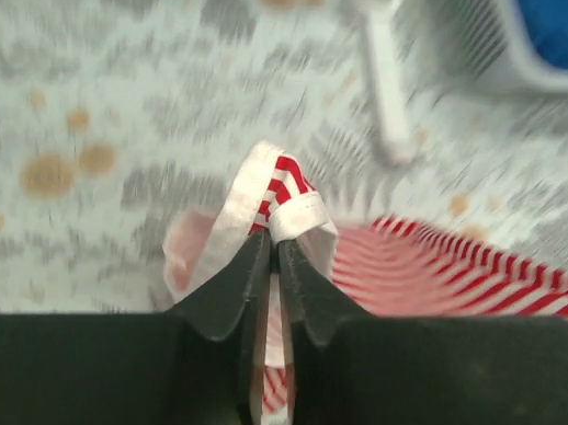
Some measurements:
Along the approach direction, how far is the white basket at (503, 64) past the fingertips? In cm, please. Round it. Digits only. 28
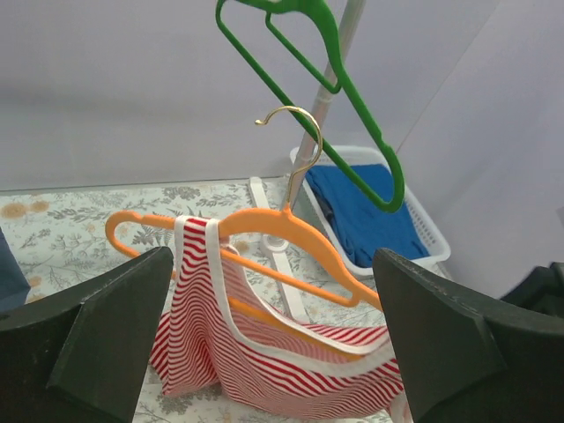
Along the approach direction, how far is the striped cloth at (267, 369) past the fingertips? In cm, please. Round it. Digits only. 2
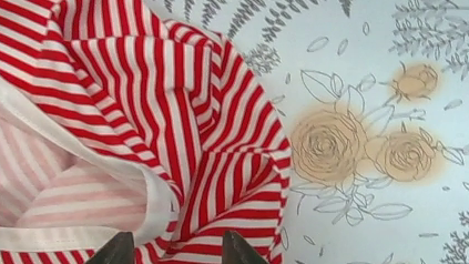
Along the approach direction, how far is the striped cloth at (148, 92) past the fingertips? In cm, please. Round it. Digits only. 9
